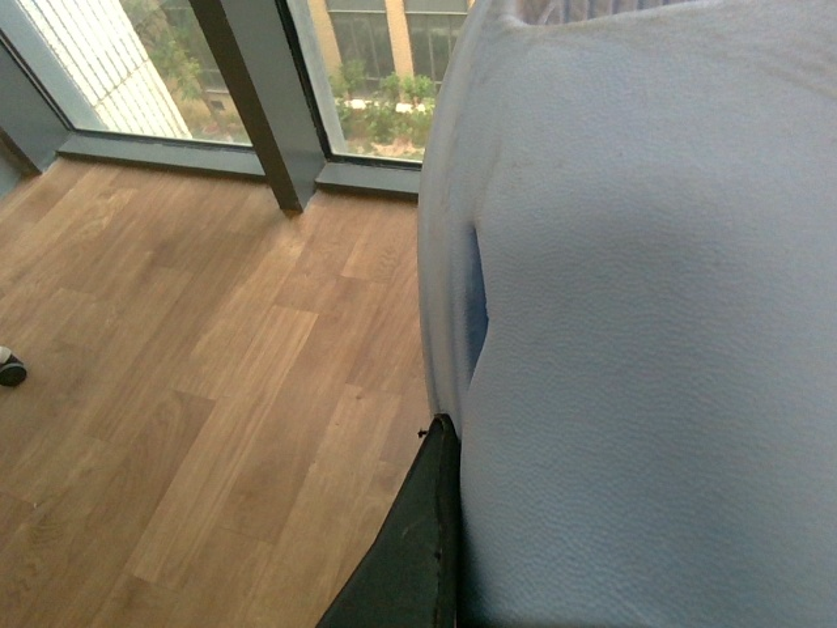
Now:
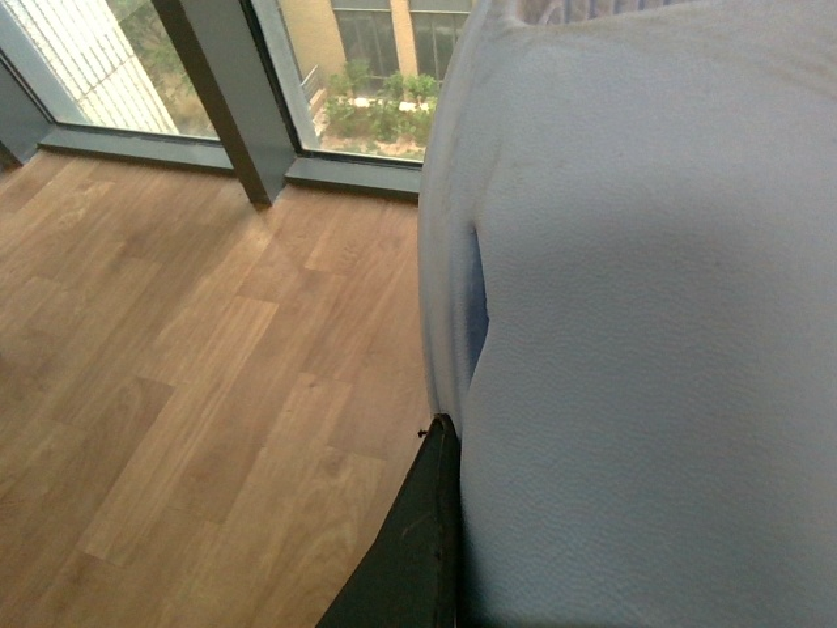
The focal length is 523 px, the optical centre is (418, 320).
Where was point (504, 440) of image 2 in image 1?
moved
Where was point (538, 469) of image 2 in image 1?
moved
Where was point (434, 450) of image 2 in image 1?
on the gripper
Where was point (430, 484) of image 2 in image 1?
on the gripper
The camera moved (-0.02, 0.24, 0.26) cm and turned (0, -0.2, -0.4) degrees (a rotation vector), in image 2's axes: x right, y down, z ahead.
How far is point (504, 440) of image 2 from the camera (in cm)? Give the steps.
Same point in image 1: it moved, so can't triangulate
Estimated depth ≈ 7.3 cm
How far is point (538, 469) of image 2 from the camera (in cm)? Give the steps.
Same point in image 1: it moved, so can't triangulate
Estimated depth ≈ 7.0 cm
